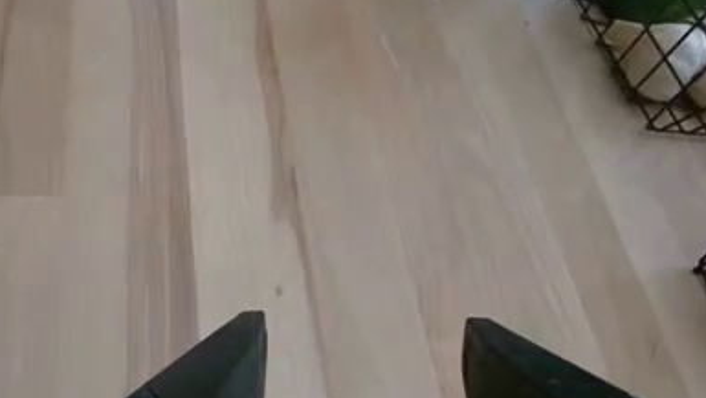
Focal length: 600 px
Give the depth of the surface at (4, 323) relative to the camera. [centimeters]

Roughly 18.1 centimetres.

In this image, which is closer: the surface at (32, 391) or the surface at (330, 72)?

The surface at (32, 391).

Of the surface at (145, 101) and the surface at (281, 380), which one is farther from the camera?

The surface at (145, 101).

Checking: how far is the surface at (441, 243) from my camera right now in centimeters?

Roughly 27.7 centimetres.

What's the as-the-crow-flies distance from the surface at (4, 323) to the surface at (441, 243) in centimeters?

Roughly 18.0 centimetres.

